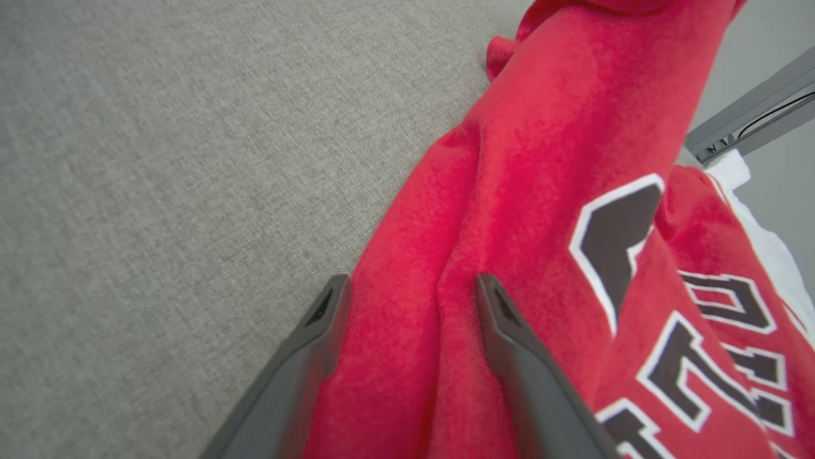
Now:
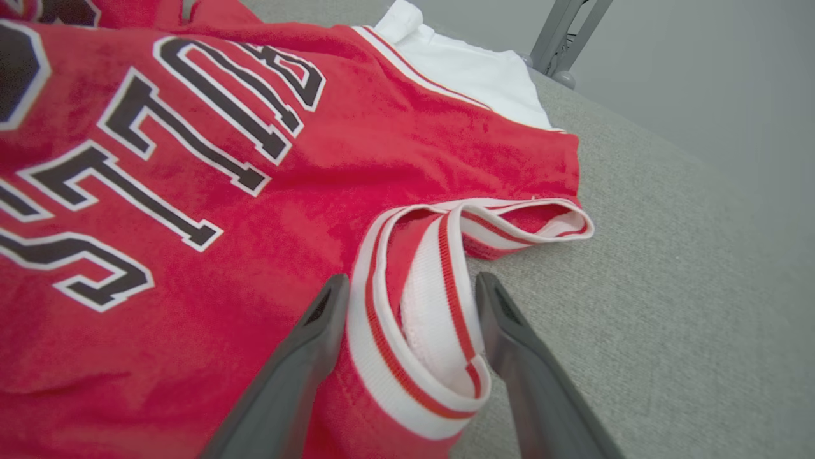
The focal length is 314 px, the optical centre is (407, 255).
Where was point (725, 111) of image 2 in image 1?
out of view
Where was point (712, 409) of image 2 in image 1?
out of view
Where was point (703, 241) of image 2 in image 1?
out of view
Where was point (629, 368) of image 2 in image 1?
out of view
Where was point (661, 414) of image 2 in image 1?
out of view
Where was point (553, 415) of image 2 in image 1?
on the gripper
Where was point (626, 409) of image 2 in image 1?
out of view
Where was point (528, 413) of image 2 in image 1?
on the gripper
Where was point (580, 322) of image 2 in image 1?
out of view
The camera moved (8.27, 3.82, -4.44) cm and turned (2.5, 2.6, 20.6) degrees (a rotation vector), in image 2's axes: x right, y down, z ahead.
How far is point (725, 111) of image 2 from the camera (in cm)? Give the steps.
In image 1: out of view, so can't triangulate
Depth ≈ 41.4 cm
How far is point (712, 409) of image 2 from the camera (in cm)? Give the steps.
In image 1: out of view, so can't triangulate
Depth ≈ 13.8 cm
